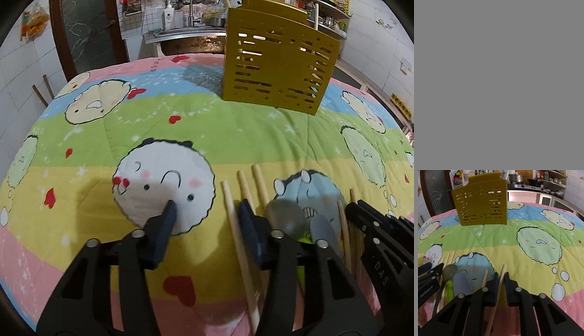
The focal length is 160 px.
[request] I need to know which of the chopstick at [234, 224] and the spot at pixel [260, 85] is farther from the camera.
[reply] The spot at pixel [260, 85]
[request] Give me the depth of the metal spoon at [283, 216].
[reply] 0.110 metres
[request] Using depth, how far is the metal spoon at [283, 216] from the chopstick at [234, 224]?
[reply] 0.040 metres
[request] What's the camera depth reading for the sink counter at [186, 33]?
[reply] 0.658 metres
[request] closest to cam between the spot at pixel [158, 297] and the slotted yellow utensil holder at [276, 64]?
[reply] The spot at pixel [158, 297]
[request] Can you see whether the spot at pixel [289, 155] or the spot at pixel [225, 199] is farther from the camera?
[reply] The spot at pixel [289, 155]
